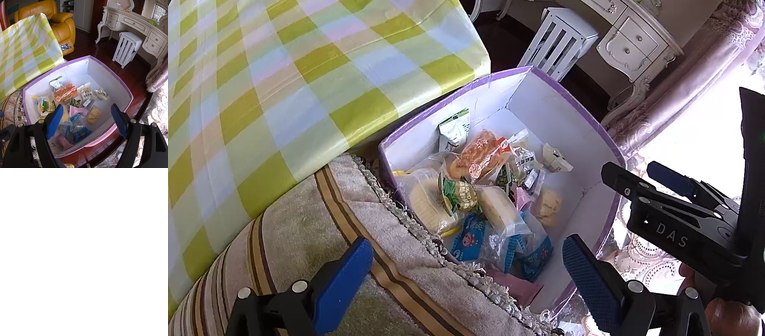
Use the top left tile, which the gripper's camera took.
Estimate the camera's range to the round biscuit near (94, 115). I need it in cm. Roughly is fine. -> roughly 28 cm
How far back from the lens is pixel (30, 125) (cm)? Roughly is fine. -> roughly 7 cm
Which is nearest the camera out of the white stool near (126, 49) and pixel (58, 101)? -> pixel (58, 101)
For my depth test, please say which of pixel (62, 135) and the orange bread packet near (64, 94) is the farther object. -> the orange bread packet near (64, 94)
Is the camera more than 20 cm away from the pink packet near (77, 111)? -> yes
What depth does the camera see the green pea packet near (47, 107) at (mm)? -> roughly 245 mm
